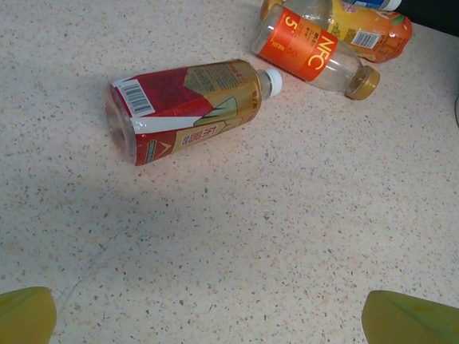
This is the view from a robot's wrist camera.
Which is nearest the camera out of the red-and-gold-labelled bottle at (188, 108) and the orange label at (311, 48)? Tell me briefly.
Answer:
It's the red-and-gold-labelled bottle.
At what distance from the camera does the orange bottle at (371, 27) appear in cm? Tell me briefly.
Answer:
40.2 centimeters from the camera.
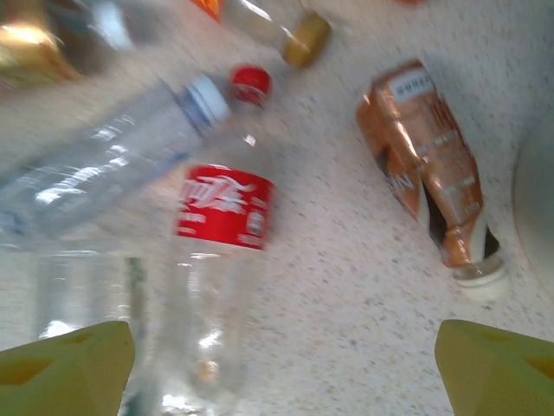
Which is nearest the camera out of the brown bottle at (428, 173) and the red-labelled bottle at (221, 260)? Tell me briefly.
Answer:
It's the brown bottle.
